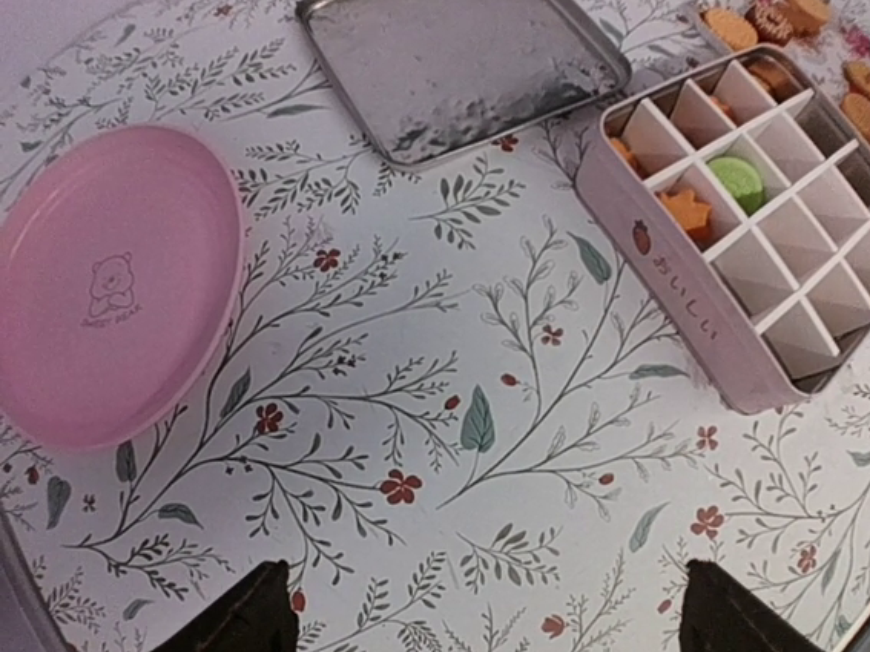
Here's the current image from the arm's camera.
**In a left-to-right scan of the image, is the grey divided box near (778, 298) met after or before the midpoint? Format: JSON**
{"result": "after"}

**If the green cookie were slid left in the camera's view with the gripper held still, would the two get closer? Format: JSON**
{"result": "yes"}

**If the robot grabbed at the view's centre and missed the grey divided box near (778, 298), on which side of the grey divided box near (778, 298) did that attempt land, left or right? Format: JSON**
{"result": "left"}

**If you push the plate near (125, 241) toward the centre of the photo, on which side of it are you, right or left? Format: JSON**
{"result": "left"}

